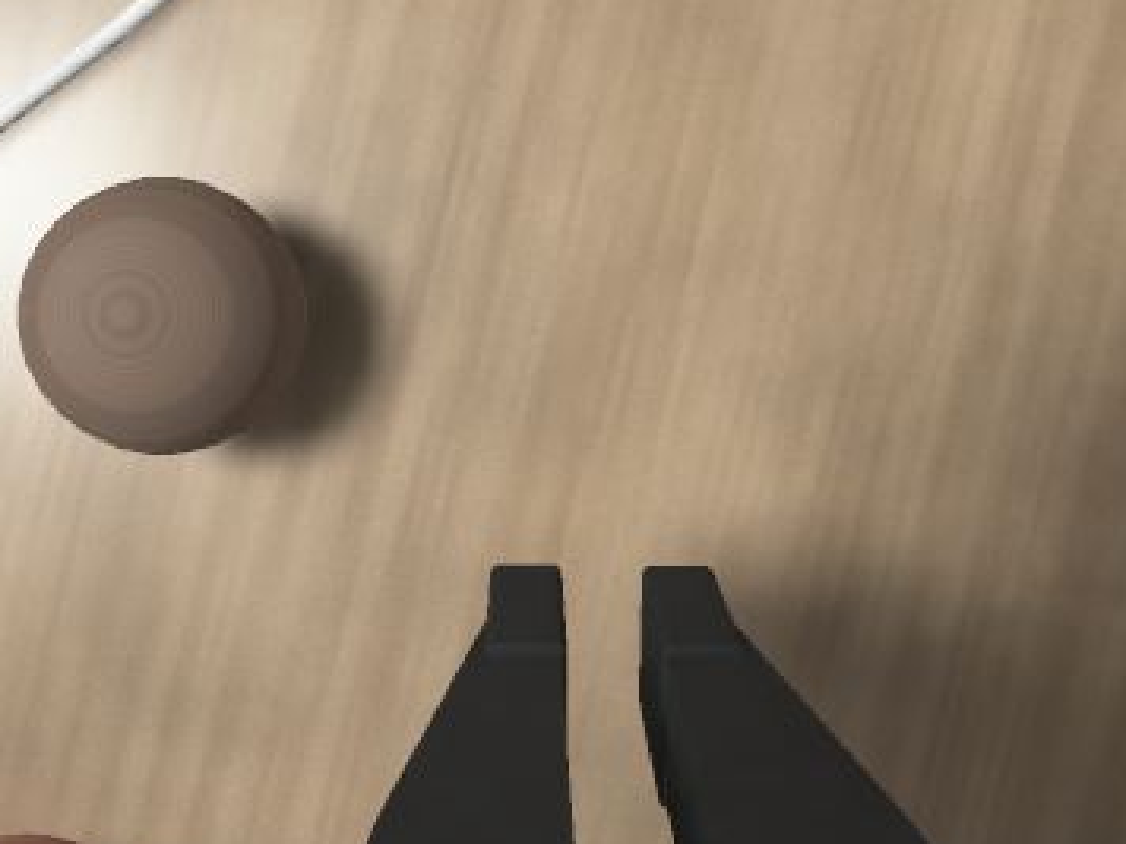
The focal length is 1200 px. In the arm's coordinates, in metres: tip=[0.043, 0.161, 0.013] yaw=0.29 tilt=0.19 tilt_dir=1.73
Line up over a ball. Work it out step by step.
Ball: at (162, 314)
Where the gripper would land: (567, 541)
Offset right in the picture ≈ -0.054 m
Offset up in the picture ≈ 0.036 m
Picture right, in the arm's axes = (cos(yaw), sin(yaw)) = (cos(0.29), sin(0.29)) = (0.958, 0.286)
Picture up, in the arm's axes = (-sin(yaw), cos(yaw)) = (-0.286, 0.958)
Move = offset right × picture right + offset up × picture up = -0.054 × (0.958, 0.286) + 0.036 × (-0.286, 0.958) = (-0.062, 0.019) m
Target = tip + move = (0.043, 0.161) + (-0.062, 0.019) = (-0.019, 0.180) m
Distance to move = √((-0.062)² + 0.019²) = 0.065 m
Lined up before the move (within 0.02 m)? 0.065 ≥ 0.02, so no
